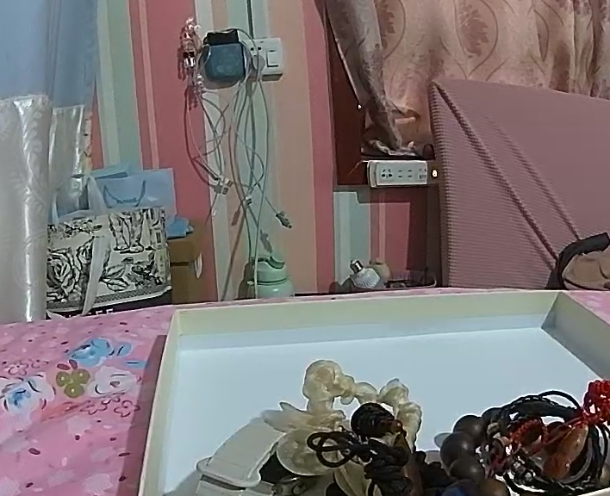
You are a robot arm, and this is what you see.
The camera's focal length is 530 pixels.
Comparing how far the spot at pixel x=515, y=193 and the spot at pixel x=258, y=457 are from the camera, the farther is the spot at pixel x=515, y=193.
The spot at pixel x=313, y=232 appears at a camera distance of 130.6 centimetres.
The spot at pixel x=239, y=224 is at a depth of 128.1 centimetres.
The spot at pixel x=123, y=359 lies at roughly 38.0 centimetres from the camera.
